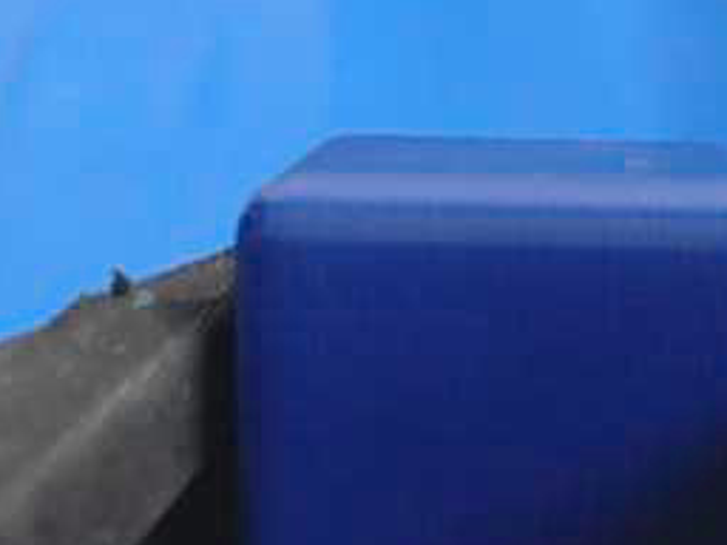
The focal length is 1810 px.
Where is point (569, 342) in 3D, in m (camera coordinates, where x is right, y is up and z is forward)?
(0.015, -0.005, 0.132)

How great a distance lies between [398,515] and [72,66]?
428mm

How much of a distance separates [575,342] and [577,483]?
1.1 centimetres

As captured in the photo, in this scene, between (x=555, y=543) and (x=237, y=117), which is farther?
(x=237, y=117)

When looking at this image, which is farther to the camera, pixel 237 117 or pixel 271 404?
pixel 237 117

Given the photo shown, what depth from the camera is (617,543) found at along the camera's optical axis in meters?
0.134

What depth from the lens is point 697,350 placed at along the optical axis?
0.131m

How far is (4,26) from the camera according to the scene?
0.558m

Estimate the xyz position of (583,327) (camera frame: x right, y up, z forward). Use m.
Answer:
(0.016, -0.004, 0.131)

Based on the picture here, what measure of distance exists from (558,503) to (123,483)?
33mm

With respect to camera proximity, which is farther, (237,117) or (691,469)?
(237,117)

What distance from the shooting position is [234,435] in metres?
0.145

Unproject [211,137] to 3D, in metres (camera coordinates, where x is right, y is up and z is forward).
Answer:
(-0.044, 0.039, 0.528)

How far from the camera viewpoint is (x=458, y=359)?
0.133 meters

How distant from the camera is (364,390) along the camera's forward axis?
0.441ft

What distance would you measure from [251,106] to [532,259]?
0.410 metres

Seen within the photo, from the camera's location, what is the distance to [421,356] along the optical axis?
0.133 meters

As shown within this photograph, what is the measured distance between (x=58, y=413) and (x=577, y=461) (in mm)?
40

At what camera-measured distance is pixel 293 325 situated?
13.4 centimetres

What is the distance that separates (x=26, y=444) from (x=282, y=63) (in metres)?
0.446

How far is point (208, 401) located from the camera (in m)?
0.141
